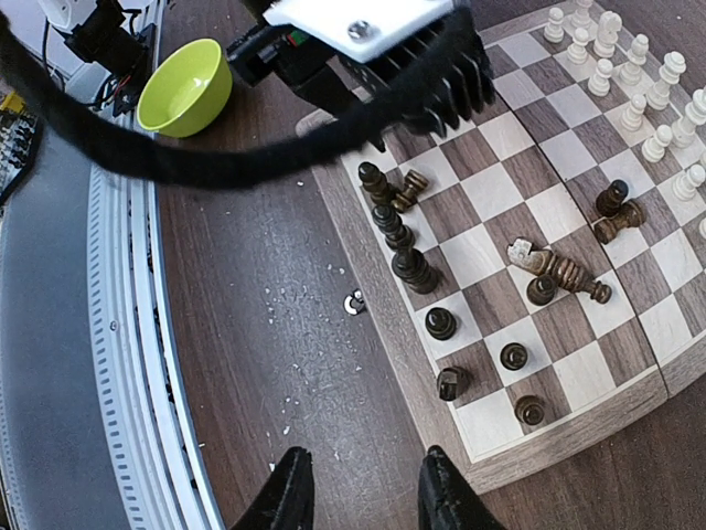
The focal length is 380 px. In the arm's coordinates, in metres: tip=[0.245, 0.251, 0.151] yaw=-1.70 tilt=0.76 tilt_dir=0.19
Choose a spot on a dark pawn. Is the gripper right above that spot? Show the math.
Dark pawn: pixel (609, 203)
Where the gripper would land: (422, 416)
Gap right in the picture ≈ 0.119 m
Gap up in the picture ≈ 0.108 m
Picture right, in the arm's axes = (cos(yaw), sin(yaw)) = (cos(-1.70), sin(-1.70)) = (-0.129, -0.992)
Picture up, in the arm's axes = (-sin(yaw), cos(yaw)) = (0.992, -0.129)
Move = gap right × picture right + gap up × picture up = 0.119 × (-0.129, -0.992) + 0.108 × (0.992, -0.129) = (0.092, -0.132) m
New position = tip + move = (0.245, 0.251) + (0.092, -0.132) = (0.337, 0.119) m
Length of the move = √(0.092² + (-0.132)²) = 0.161 m
Lined up (within 0.02 m)? 0.161 ≥ 0.02, so no
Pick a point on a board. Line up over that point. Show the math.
Board: pixel (523, 170)
Where the gripper would land: (422, 416)
Gap right in the picture ≈ 0.073 m
Gap up in the picture ≈ 0.143 m
Picture right, in the arm's axes = (cos(yaw), sin(yaw)) = (cos(-1.70), sin(-1.70)) = (-0.129, -0.992)
Picture up, in the arm's axes = (-sin(yaw), cos(yaw)) = (0.992, -0.129)
Move = gap right × picture right + gap up × picture up = 0.073 × (-0.129, -0.992) + 0.143 × (0.992, -0.129) = (0.132, -0.091) m
New position = tip + move = (0.245, 0.251) + (0.132, -0.091) = (0.377, 0.160) m
Length of the move = √(0.132² + (-0.091)²) = 0.160 m
Already lined up (within 0.02 m)? 0.160 ≥ 0.02, so no
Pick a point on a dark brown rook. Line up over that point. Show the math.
Dark brown rook: pixel (631, 215)
Where the gripper would land: (422, 416)
Gap right in the picture ≈ 0.131 m
Gap up in the picture ≈ 0.100 m
Picture right, in the arm's axes = (cos(yaw), sin(yaw)) = (cos(-1.70), sin(-1.70)) = (-0.129, -0.992)
Picture up, in the arm's axes = (-sin(yaw), cos(yaw)) = (0.992, -0.129)
Move = gap right × picture right + gap up × picture up = 0.131 × (-0.129, -0.992) + 0.100 × (0.992, -0.129) = (0.082, -0.143) m
New position = tip + move = (0.245, 0.251) + (0.082, -0.143) = (0.327, 0.108) m
Length of the move = √(0.082² + (-0.143)²) = 0.165 m
Already lined up (within 0.02 m)? 0.165 ≥ 0.02, so no
